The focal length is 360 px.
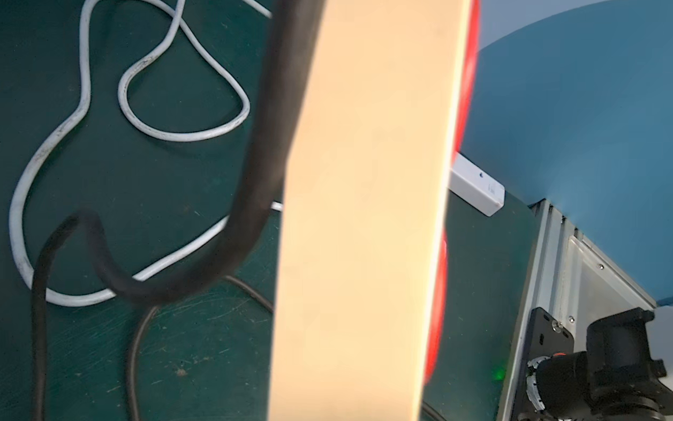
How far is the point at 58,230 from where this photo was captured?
26.7 cm

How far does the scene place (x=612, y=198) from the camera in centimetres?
54.1

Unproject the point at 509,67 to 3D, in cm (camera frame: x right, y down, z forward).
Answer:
(23.9, -18.2, 49.8)

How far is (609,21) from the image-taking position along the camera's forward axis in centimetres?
42.4

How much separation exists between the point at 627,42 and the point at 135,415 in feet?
2.00

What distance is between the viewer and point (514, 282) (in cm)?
47.2

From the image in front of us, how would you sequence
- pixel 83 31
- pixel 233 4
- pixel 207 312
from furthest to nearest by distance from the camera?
1. pixel 233 4
2. pixel 83 31
3. pixel 207 312

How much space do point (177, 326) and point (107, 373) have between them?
0.05 meters

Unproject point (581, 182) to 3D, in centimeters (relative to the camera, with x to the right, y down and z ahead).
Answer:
(38.1, -3.9, 54.8)

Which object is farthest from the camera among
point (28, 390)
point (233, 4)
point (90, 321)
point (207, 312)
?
point (233, 4)

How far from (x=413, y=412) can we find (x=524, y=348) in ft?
1.43

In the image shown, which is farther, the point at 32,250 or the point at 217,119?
the point at 217,119

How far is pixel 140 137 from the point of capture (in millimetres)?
334

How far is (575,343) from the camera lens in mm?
467

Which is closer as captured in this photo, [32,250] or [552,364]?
[32,250]

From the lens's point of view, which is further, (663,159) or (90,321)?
(663,159)

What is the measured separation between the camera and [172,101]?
36.6 centimetres

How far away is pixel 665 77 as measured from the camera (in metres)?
0.43

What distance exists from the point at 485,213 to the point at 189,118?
1.293 feet

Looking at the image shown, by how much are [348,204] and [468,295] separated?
41.6cm

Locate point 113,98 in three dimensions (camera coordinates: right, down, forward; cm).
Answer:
(-20.3, -9.5, 34.1)

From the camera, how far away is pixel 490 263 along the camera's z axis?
46.6 cm

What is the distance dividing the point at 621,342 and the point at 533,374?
10.4 centimetres
